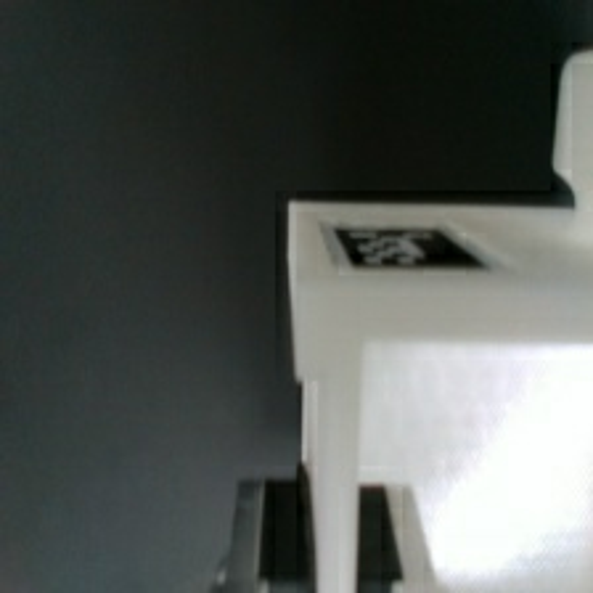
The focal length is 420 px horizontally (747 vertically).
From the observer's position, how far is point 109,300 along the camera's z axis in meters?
0.131

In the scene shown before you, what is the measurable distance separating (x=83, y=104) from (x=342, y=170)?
0.246ft

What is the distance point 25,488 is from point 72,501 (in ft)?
0.052

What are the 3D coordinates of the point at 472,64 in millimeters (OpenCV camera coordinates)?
(49, -37, 120)

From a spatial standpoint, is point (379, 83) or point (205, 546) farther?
point (205, 546)

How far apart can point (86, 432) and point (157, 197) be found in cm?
5.3

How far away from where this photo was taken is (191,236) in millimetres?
128

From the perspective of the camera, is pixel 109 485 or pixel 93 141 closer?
pixel 93 141

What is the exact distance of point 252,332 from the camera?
13.5 centimetres

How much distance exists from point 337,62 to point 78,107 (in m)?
0.074

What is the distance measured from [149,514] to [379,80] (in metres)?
0.112

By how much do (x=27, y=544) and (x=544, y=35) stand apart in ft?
0.628

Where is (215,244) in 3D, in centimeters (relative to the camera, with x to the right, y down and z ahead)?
(-2.6, -0.8, 12.8)

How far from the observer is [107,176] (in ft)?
0.403

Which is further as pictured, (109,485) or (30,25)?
(109,485)

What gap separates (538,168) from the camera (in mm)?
127

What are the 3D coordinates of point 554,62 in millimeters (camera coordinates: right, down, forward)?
(73, -37, 121)

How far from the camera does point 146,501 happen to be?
0.479 ft

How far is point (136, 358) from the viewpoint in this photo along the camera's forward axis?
0.443 ft

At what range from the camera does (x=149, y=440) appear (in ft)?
0.464

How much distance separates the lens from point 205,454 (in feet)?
0.469
